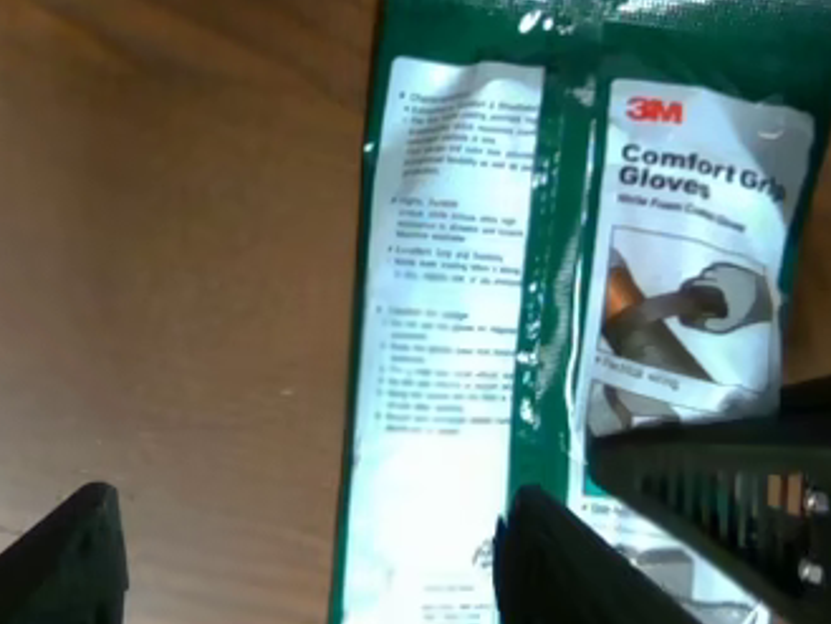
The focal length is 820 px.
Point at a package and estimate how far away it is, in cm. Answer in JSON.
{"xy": [609, 77], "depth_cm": 27.9}
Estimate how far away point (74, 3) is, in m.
0.241
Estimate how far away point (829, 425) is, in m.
0.205
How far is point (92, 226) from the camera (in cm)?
24.1
